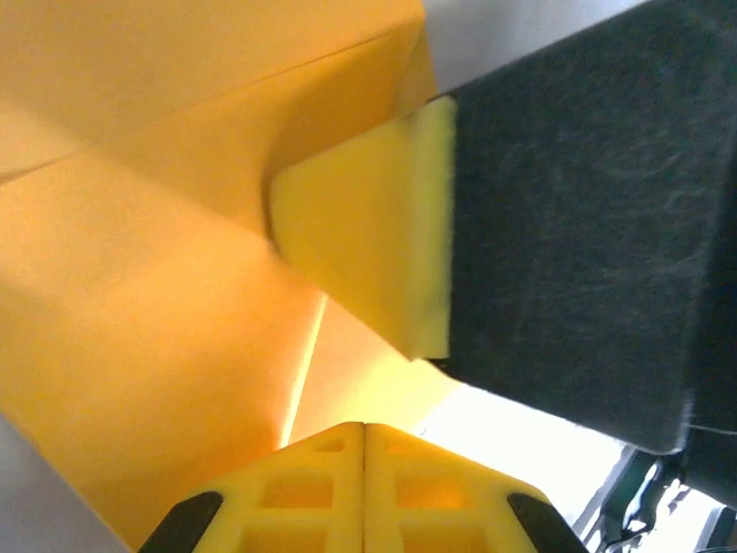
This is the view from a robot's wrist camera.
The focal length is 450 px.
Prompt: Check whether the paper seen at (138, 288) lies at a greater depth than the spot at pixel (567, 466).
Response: No.

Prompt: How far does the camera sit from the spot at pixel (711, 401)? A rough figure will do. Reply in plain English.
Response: Estimated at 63 mm.

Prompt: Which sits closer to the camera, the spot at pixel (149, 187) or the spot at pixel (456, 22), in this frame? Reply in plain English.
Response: The spot at pixel (149, 187) is closer to the camera.

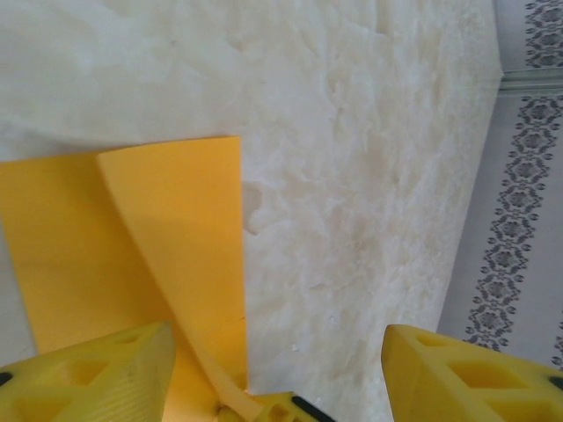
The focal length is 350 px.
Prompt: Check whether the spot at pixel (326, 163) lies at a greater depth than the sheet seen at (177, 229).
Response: Yes.

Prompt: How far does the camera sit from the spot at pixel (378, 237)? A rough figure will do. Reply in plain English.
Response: Estimated at 335 mm.

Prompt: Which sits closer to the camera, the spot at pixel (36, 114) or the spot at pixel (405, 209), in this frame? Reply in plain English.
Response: The spot at pixel (36, 114) is closer to the camera.

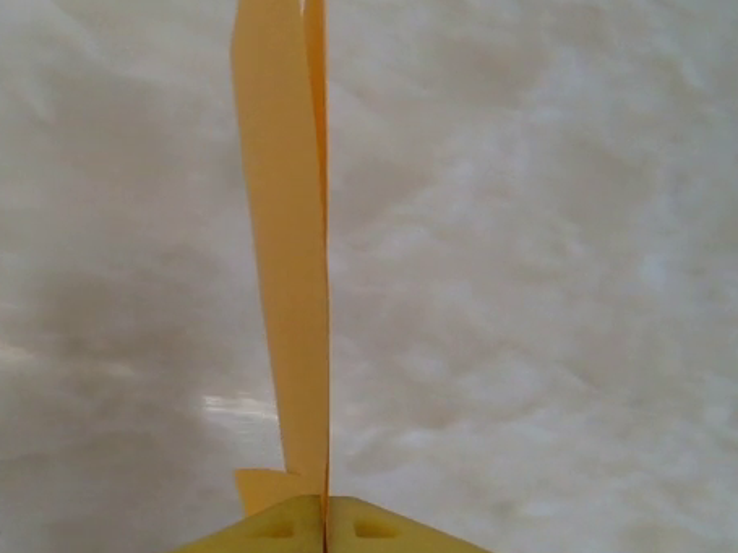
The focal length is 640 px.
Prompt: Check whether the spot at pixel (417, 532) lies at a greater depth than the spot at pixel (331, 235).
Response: No.

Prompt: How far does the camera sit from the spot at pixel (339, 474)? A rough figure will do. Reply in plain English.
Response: Estimated at 244 mm.

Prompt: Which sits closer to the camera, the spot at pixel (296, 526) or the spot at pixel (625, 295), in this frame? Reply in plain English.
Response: The spot at pixel (296, 526) is closer to the camera.

